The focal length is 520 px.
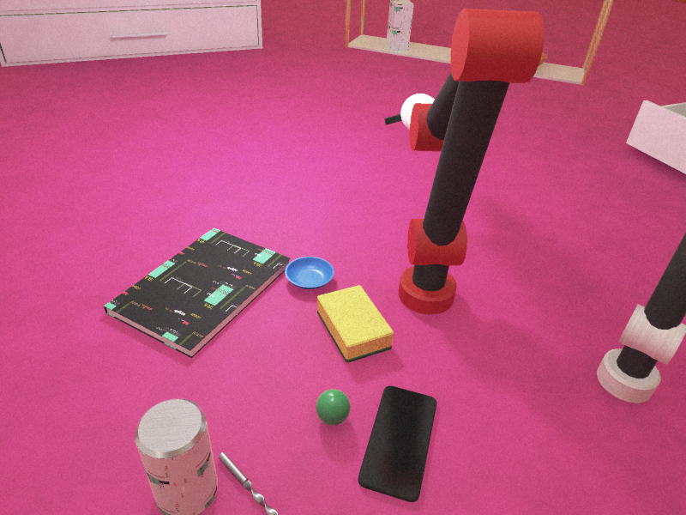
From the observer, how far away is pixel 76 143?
1214 millimetres

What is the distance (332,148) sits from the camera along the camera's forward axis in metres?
1.26

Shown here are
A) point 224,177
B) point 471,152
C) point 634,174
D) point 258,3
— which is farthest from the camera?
point 258,3

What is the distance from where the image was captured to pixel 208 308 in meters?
0.77

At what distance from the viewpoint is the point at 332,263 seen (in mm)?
897

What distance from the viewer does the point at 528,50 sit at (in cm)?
50.4

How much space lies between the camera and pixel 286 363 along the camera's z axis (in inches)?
28.15

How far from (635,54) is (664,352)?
1.89 metres

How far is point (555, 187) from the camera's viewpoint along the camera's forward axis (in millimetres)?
1157

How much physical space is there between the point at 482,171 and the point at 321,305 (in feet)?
2.05

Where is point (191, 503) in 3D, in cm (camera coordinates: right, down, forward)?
(-15.4, 24.9, 52.3)

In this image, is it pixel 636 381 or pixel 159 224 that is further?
pixel 159 224

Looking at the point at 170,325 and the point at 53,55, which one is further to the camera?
the point at 53,55

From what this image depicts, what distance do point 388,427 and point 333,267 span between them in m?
0.33

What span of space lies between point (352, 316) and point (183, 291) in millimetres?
267

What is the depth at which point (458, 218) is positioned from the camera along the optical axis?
701 millimetres

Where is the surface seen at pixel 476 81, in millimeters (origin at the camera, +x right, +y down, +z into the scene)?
(140, -185, 540)
